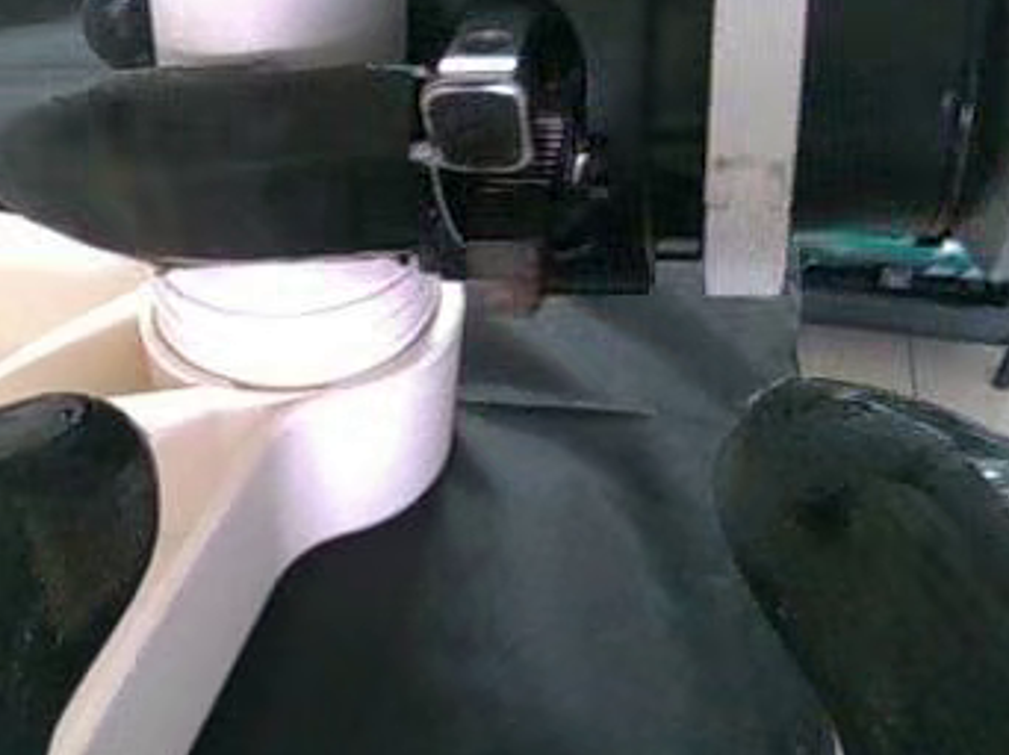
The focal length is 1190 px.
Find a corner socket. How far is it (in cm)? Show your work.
Position in the image: (293, 376)
Opposite edges: (142, 333), (431, 318)
Size in pixels = √((431 − 142)² + (333 − 318)²) = 289 px
True size ≈ 5.3 cm
Distance from the camera = focal length × true size / size in pixels = 1190 × 5.3 / 289 = 21.8 cm
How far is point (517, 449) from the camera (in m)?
0.257
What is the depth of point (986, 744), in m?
0.066
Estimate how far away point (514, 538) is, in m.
0.237
